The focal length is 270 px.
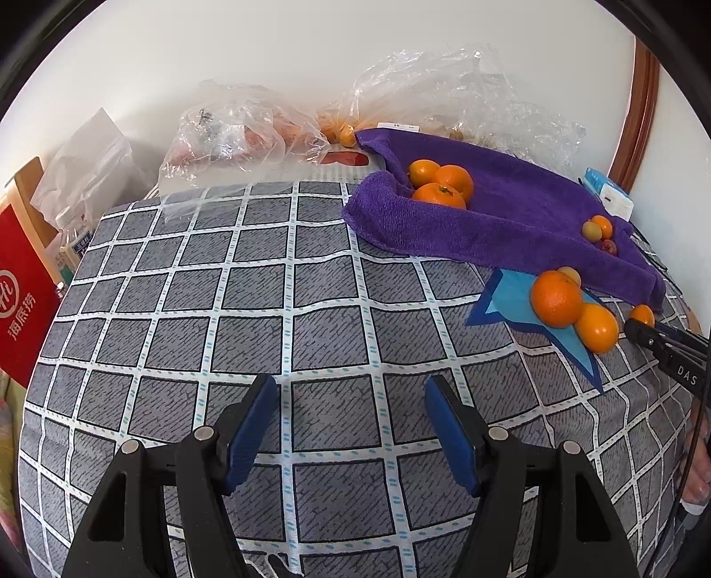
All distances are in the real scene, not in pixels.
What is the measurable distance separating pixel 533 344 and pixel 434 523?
0.12 meters

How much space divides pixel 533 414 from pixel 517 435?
0.01 metres

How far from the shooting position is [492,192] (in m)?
0.26

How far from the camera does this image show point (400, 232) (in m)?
0.17

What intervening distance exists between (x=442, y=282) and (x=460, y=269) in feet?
0.07

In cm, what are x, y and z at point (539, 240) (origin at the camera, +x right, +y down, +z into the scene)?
(13.5, -4.9, 15.8)

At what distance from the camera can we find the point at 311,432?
105 mm

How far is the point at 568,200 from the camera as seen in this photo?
0.921ft

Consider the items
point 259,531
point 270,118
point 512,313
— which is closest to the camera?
point 259,531

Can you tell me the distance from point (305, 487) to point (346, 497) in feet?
0.05

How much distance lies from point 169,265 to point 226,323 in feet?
0.25

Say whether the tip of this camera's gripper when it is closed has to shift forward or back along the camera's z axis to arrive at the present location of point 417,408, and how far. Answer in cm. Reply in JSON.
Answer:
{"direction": "back", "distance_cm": 1.8}

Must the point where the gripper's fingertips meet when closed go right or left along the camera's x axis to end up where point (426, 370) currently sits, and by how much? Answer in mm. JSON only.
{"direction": "right", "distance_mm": 36}

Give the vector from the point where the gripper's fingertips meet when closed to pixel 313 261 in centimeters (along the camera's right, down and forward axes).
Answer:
(-2.3, -6.4, 3.7)

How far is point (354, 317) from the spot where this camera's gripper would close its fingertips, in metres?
0.03

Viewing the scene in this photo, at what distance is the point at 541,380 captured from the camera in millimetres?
121

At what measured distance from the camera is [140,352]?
0.12 metres

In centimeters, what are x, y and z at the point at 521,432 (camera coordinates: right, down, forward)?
(8.2, 6.0, 10.3)

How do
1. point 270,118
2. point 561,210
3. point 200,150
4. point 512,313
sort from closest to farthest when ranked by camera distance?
point 512,313, point 200,150, point 270,118, point 561,210

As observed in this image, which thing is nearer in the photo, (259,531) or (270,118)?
(259,531)

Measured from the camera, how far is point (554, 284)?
140 mm

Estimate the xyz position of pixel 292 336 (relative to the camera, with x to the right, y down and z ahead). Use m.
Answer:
(-0.029, 0.014, 0.134)

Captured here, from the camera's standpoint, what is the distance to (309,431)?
10.5 cm

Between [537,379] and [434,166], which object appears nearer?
[537,379]

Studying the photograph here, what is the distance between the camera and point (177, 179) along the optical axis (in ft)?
0.67

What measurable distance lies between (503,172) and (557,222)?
0.10 metres
